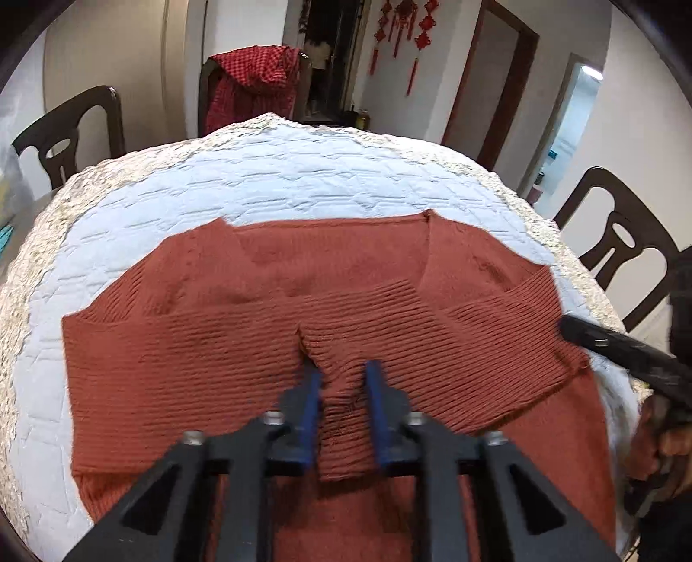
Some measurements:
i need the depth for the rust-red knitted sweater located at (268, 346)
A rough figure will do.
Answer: Approx. 132 millimetres
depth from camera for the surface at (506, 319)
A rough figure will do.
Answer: Approx. 161 millimetres
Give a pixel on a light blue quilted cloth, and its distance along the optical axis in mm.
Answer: (260, 173), 256 millimetres
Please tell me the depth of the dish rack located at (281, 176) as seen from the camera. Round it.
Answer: I can't tell, because I don't see any dish rack.
